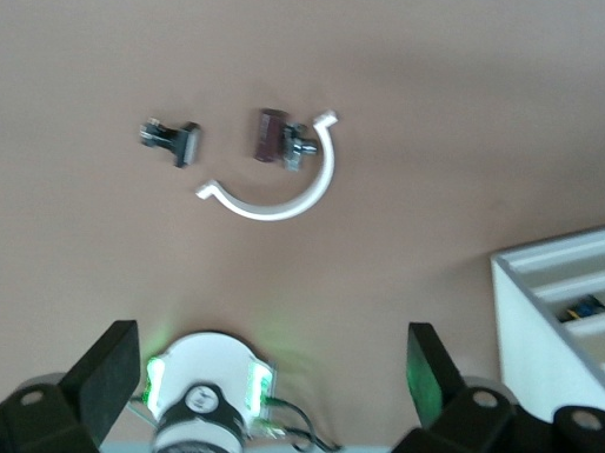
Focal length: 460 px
Q1. How far apart are the jaw tips and the white curved clip at column 286, row 211 (inches)? Digits only.
A1. 17.1

